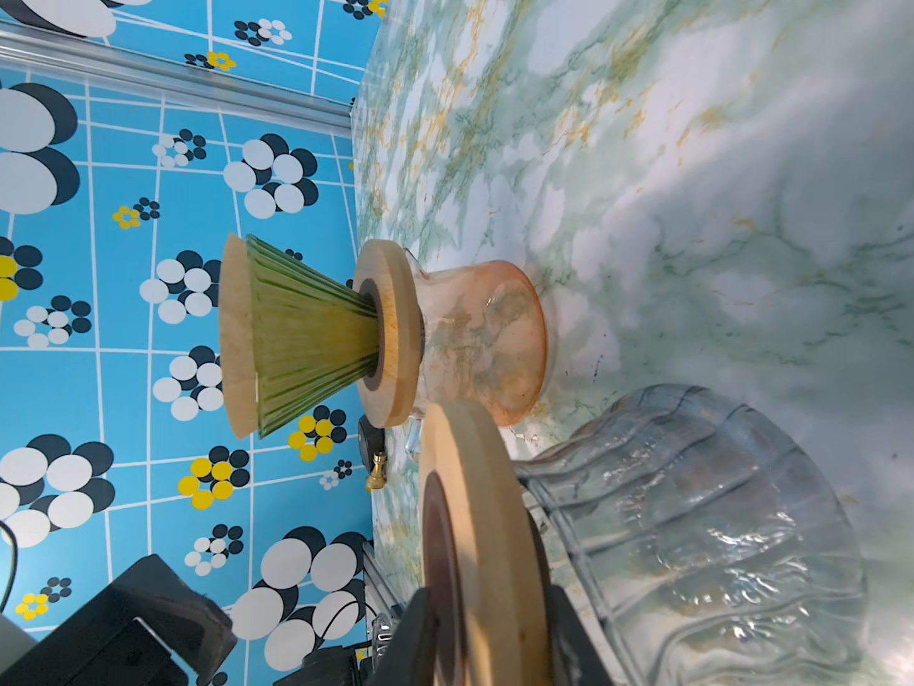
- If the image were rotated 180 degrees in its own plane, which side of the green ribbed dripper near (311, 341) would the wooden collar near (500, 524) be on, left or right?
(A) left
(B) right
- A
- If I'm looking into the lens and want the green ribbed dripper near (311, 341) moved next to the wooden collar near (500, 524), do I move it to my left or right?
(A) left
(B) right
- A
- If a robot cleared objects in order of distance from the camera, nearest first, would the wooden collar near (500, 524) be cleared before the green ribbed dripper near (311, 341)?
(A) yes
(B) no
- A
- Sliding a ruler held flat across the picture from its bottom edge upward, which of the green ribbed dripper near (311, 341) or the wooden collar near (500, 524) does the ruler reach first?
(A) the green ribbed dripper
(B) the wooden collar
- B
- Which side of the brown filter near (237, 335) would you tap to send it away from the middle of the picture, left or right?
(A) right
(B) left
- A
